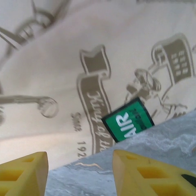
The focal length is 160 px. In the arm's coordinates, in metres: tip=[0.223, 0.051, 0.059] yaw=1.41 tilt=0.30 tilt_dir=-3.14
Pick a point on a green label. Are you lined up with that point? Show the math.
Green label: pixel (127, 119)
Going straight down, the gripper lands at: (83, 130)
Error right in the picture: about 0.038 m
Error up in the picture: about 0.010 m
Picture right, in the arm's axes = (cos(yaw), sin(yaw)) = (cos(1.41), sin(1.41)) = (0.160, 0.987)
Picture up, in the arm's axes = (-sin(yaw), cos(yaw)) = (-0.987, 0.160)
Move = error right * picture right + error up * picture up = 0.038 * (0.160, 0.987) + 0.010 * (-0.987, 0.160) = (-0.004, 0.039) m
Target = tip + move = (0.223, 0.051) + (-0.004, 0.039) = (0.219, 0.090) m
Distance to move = sqrt((-0.004)^2 + 0.039^2) = 0.039 m
Lined up (within 0.02 m)? 0.039 >= 0.02, so no
